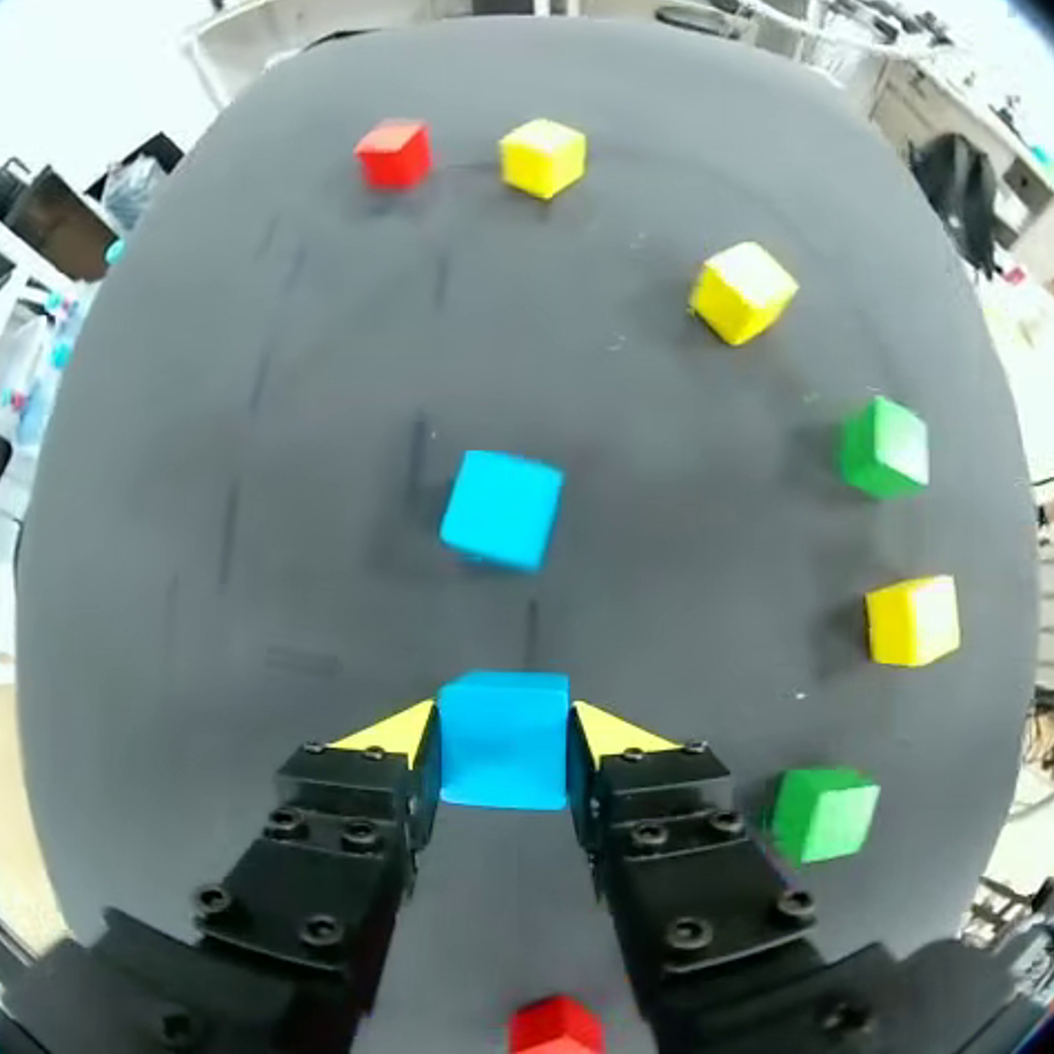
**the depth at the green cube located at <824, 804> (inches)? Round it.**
~4 in

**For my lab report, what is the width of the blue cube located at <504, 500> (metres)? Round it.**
~0.03 m

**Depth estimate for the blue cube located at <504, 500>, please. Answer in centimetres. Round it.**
~14 cm

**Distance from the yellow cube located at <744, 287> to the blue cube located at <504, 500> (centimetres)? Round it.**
~13 cm

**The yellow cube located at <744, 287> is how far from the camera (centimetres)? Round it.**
~15 cm

